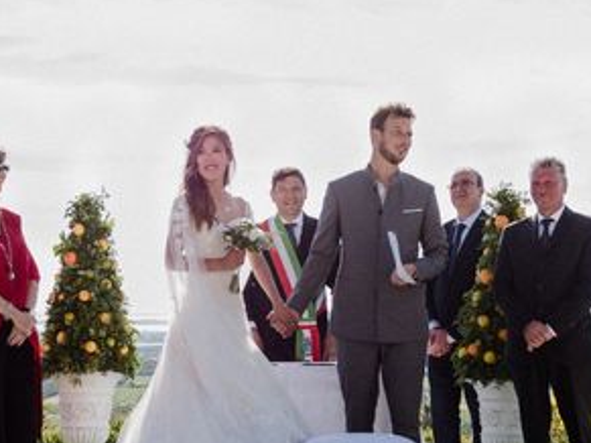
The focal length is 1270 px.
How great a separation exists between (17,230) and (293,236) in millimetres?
2531

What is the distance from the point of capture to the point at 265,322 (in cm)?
1088

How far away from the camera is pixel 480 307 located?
9730mm

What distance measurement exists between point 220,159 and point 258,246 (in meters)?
0.71

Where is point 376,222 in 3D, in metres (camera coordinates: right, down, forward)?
(0.55, 0.01, 8.67)

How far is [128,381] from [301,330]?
1.72m

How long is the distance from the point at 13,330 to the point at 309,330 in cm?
256

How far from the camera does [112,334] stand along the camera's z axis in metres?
10.7

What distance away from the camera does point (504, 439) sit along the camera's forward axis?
9728 mm

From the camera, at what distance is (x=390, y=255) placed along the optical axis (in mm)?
8589

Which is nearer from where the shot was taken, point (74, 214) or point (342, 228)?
point (342, 228)

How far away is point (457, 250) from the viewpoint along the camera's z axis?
33.5 ft

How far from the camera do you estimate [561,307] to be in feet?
28.7

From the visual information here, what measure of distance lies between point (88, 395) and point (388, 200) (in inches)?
140

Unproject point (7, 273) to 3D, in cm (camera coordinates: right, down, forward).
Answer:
(-208, 37, 916)

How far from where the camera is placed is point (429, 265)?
8555 mm

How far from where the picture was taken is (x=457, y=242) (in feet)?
33.6

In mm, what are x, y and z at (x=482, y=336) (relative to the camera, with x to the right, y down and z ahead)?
(1426, 876, 9668)

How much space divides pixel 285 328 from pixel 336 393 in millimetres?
947

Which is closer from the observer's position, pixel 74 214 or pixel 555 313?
pixel 555 313

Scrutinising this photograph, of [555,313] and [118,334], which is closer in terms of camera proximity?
[555,313]
